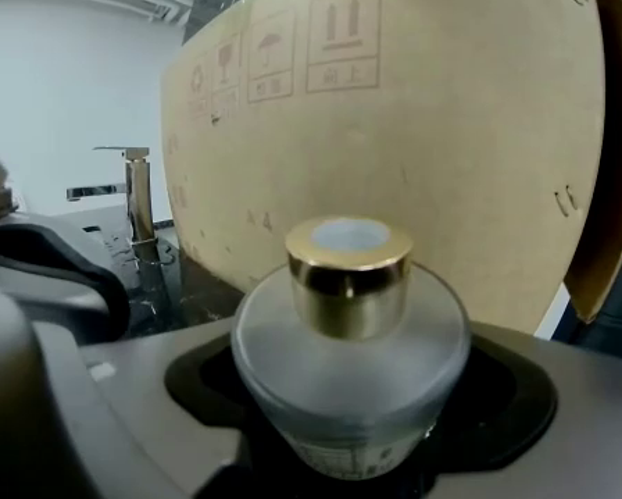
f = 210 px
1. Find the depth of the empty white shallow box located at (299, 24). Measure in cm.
empty white shallow box not visible
2. How far is pixel (490, 250) away from pixel (481, 95), in cm?
8.8
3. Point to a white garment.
no white garment visible
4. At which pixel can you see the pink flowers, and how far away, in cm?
not in view
